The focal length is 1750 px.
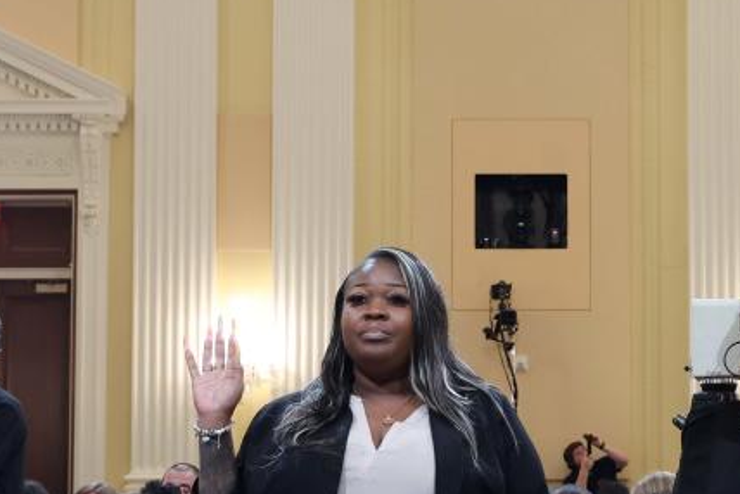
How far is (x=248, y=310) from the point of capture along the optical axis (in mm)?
13388

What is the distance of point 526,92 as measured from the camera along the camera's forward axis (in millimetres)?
13589

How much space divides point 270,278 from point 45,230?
6.38ft

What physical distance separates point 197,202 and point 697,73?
3.92 m

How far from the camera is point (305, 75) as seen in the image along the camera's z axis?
13.5m

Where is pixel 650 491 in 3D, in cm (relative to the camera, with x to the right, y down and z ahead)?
(122, 106, 750)

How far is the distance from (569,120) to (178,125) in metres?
2.98

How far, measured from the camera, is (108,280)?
44.5 feet

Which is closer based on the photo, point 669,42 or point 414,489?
point 414,489

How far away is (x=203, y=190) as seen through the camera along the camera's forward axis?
44.3ft

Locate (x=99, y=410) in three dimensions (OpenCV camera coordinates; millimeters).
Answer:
(-2048, 1242, 13414)

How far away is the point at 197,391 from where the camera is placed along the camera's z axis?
3.44m

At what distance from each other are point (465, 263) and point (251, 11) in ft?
8.32

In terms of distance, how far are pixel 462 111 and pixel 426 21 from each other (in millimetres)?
751

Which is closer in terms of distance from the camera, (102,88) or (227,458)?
(227,458)

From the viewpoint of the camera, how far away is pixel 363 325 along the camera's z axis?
337 cm

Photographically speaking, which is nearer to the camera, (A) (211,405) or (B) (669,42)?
(A) (211,405)

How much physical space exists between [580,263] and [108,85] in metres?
3.82

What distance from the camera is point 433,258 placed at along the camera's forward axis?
44.2 ft

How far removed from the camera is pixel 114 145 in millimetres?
13697

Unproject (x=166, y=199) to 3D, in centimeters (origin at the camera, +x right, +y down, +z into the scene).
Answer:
(-154, -35, 1349)
